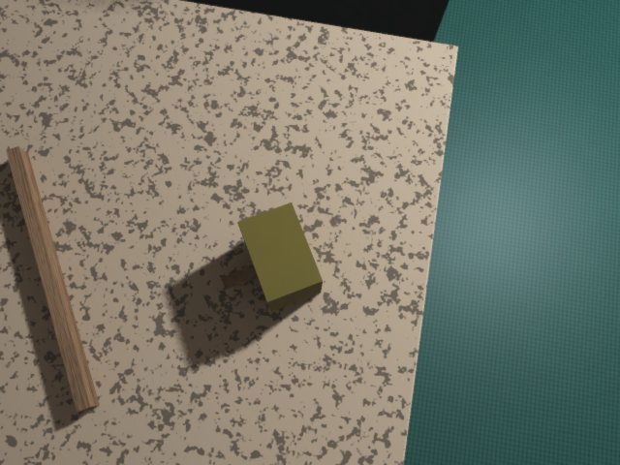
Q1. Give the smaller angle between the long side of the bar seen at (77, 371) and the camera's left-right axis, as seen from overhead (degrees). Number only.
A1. 68

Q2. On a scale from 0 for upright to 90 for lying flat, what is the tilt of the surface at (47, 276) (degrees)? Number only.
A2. 89

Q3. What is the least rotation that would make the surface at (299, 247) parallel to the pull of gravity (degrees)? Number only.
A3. 90

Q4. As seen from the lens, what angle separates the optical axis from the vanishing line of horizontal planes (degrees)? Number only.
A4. 75

